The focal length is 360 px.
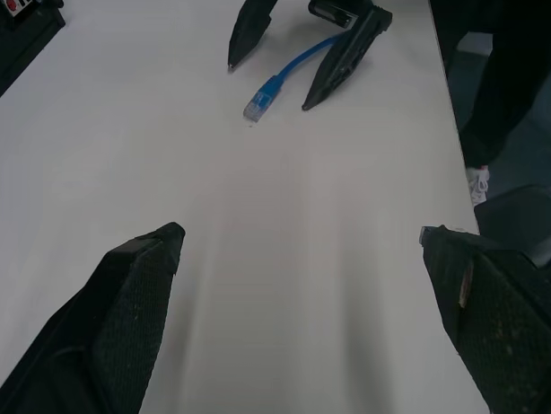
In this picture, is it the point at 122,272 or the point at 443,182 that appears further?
the point at 443,182

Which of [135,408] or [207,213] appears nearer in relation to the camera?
[135,408]

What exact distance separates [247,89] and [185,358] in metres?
0.19

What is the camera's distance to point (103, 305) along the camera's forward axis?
0.202 feet

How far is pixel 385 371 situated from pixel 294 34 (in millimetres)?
267

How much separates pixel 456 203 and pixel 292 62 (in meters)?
0.16

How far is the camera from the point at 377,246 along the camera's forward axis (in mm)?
192

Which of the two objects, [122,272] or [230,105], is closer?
[122,272]

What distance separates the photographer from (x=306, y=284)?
18.1cm

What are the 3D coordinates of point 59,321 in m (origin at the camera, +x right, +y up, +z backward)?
(-0.037, -0.020, -0.060)

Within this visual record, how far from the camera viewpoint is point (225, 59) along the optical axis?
0.940ft

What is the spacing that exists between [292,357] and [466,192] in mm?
142

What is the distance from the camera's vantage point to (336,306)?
0.571 ft

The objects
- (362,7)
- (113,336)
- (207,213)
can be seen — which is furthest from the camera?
(362,7)

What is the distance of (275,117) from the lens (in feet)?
0.82

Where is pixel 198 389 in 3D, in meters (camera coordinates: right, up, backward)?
(-0.034, -0.080, -0.153)

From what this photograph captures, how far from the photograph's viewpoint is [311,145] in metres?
0.23

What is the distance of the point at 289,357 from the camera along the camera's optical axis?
0.527 ft

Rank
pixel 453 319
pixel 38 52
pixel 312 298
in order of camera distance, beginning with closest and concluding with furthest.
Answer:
pixel 453 319, pixel 312 298, pixel 38 52

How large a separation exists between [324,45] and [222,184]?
151 mm

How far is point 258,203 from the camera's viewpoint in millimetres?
210

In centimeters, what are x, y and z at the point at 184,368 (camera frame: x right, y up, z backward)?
(-4.1, -7.3, -15.8)
